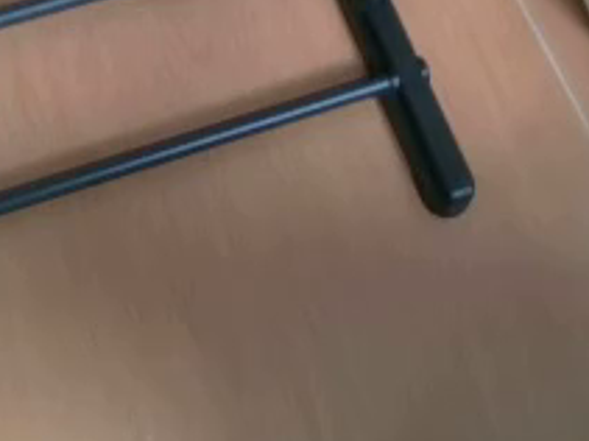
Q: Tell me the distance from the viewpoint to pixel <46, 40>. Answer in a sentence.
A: The distance from the camera to pixel <46, 40> comes out to 77 centimetres.
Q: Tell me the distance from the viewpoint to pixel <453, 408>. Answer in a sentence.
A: The distance from the camera to pixel <453, 408> comes out to 72 centimetres.
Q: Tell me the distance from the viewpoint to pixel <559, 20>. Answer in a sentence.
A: The distance from the camera to pixel <559, 20> comes out to 81 centimetres.
